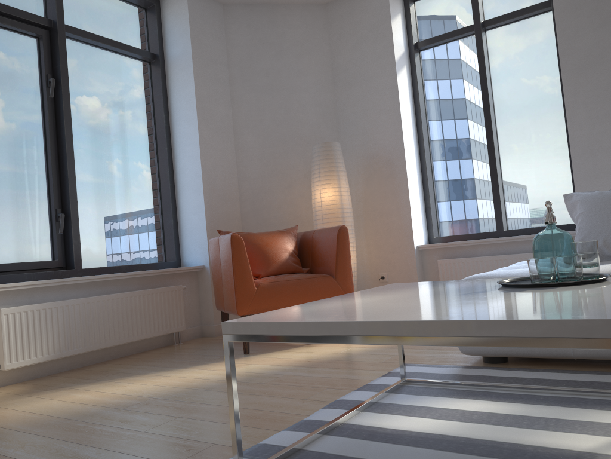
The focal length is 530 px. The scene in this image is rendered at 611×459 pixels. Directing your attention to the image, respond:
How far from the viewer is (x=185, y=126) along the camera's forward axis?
4.58 meters

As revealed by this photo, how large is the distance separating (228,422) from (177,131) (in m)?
3.17

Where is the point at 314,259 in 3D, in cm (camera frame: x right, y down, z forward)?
(7, 23, 400)

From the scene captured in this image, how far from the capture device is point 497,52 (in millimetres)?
4658

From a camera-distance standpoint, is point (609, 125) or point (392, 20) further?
point (392, 20)

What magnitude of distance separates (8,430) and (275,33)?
4.00 m

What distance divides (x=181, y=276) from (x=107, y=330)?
0.86 meters

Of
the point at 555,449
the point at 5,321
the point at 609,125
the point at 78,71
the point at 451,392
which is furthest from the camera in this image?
the point at 78,71

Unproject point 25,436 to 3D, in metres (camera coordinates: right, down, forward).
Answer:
(-1.09, 0.81, 2.07)

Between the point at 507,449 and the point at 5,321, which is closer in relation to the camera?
the point at 507,449

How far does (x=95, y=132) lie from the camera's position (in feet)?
13.8

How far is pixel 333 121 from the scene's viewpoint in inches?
198

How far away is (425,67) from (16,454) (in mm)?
4489

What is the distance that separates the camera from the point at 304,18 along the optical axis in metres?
5.06

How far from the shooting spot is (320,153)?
452cm

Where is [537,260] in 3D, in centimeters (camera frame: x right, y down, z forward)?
(69, 9, 157)

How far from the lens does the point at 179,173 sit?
4622mm

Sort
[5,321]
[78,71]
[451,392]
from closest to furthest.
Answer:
[451,392], [5,321], [78,71]

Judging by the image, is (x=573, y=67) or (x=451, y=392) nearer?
(x=451, y=392)

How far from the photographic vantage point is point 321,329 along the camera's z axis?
125 centimetres

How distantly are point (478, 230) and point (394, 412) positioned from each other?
319 centimetres

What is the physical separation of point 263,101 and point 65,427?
348 centimetres

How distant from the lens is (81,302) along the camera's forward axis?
3486mm
